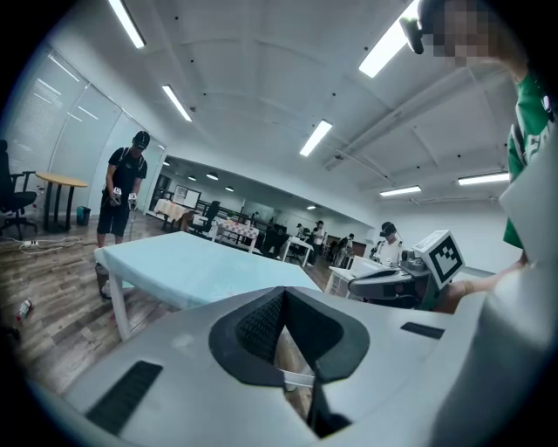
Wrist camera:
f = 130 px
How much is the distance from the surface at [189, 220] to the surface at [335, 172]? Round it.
Around 4.6 m
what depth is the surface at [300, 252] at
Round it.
Around 4.7 m
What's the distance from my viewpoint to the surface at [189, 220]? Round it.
Around 2.9 m
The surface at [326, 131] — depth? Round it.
Around 1.8 m
